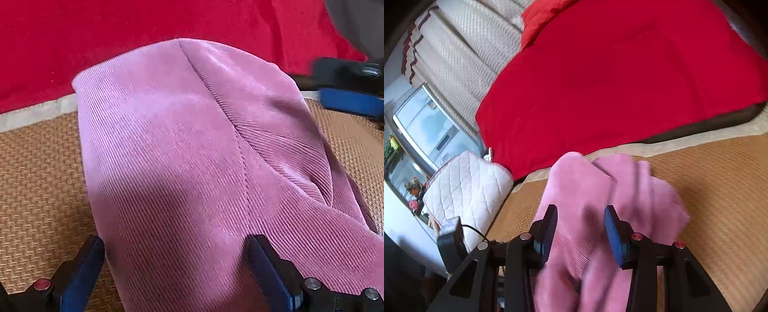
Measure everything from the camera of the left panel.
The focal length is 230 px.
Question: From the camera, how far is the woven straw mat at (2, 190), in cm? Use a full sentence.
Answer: Seen from the camera, the woven straw mat at (2, 190) lies at a depth of 17.9 cm.

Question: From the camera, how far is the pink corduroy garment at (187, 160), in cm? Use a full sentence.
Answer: Seen from the camera, the pink corduroy garment at (187, 160) lies at a depth of 12.9 cm.

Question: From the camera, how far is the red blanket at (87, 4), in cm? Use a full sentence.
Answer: Seen from the camera, the red blanket at (87, 4) lies at a depth of 25.9 cm.

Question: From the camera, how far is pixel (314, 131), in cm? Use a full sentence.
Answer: Seen from the camera, pixel (314, 131) lies at a depth of 15.8 cm.

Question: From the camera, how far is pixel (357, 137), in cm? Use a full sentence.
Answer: Seen from the camera, pixel (357, 137) lies at a depth of 34.3 cm.

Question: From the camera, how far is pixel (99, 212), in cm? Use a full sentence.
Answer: Seen from the camera, pixel (99, 212) lies at a depth of 11.9 cm.

